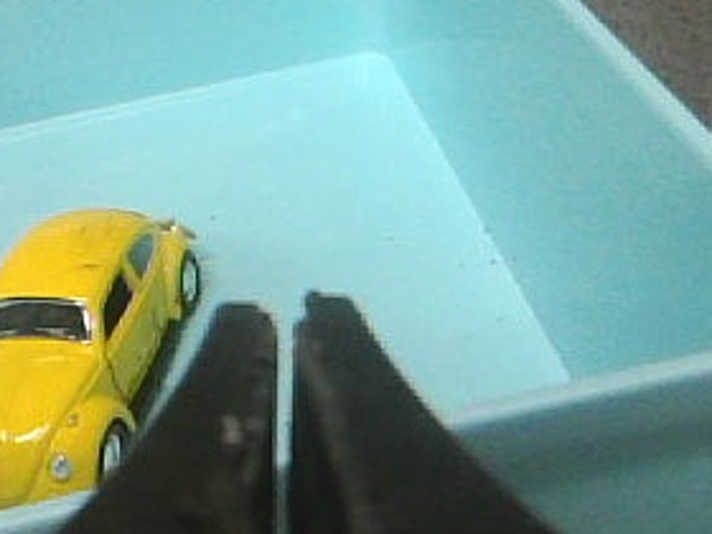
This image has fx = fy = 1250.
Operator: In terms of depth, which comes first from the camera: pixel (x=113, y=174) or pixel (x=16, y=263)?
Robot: Pixel (x=16, y=263).
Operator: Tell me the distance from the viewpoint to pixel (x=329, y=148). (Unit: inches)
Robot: 16.6 inches.
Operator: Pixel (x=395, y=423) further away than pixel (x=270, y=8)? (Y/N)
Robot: N.
